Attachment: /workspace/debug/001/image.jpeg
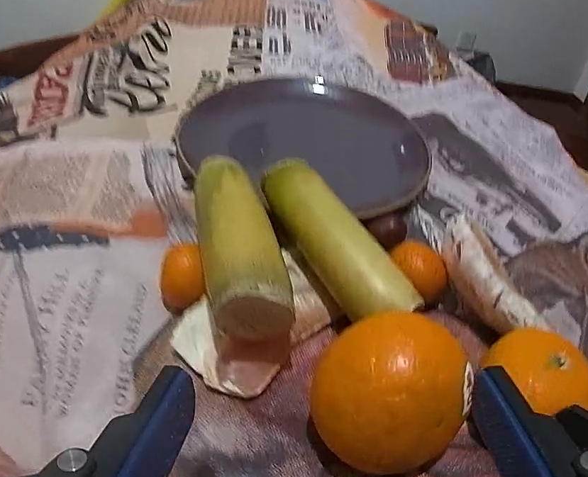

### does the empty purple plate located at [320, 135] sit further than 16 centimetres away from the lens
Yep

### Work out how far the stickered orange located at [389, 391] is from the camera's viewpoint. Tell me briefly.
Maybe 14 centimetres.

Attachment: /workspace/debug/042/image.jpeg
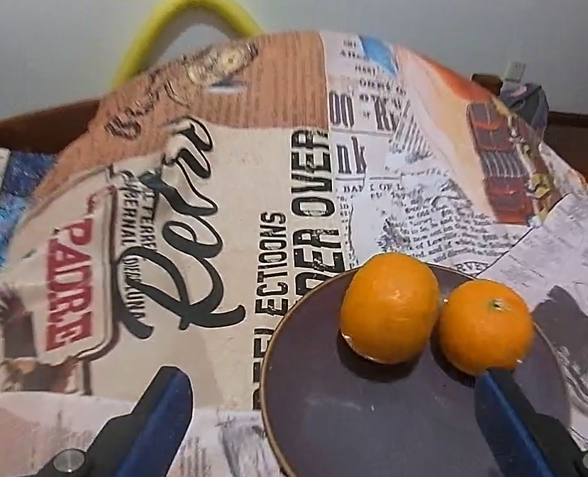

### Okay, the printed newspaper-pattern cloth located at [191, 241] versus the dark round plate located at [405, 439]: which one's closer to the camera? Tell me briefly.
the dark round plate

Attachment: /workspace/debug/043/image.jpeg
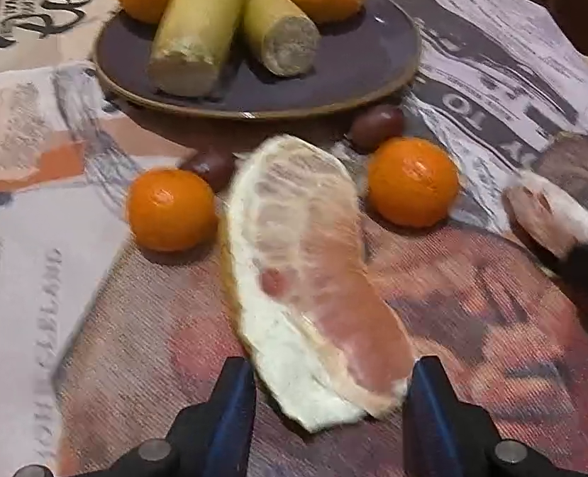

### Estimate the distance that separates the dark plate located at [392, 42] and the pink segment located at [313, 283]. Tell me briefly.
Estimated: 18 centimetres.

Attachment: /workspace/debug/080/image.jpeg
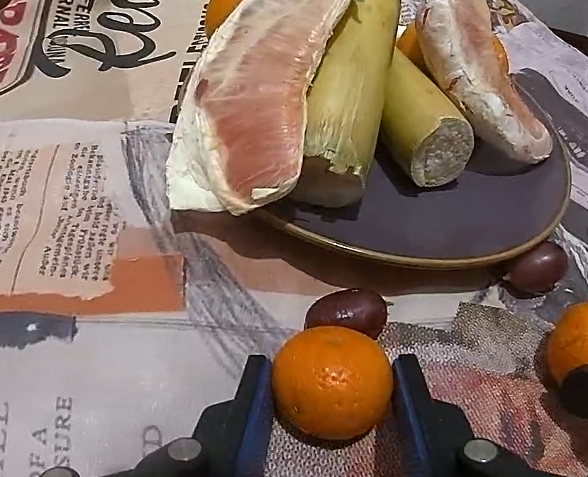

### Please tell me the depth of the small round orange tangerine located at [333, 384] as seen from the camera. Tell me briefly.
Roughly 10 centimetres from the viewpoint.

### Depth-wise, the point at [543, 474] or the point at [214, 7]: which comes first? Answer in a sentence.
The nearer one is the point at [543, 474].

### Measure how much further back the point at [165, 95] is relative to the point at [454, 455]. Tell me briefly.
13 centimetres.

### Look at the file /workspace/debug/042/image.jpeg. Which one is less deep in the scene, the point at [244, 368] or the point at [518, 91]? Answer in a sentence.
That's the point at [244, 368].

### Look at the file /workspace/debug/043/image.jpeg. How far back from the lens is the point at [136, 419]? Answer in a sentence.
Its depth is about 12 centimetres.

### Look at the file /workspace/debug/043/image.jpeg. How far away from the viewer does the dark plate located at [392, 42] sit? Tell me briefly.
Looks like 24 centimetres.

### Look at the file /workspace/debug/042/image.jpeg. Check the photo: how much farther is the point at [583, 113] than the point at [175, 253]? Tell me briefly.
143 centimetres behind.

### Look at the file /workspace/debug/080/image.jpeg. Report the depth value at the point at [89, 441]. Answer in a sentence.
I'd estimate 10 centimetres.

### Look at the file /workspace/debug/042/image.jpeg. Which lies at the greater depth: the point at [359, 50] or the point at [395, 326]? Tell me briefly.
Farther: the point at [359, 50]

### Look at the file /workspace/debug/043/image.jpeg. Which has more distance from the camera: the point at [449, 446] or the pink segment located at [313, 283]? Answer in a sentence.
The pink segment located at [313, 283] is deeper.

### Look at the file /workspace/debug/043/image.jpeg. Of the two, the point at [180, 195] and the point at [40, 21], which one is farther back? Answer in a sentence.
The point at [40, 21] is further.

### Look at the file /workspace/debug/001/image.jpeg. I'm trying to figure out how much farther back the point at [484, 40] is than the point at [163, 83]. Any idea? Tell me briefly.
Just about 126 centimetres.

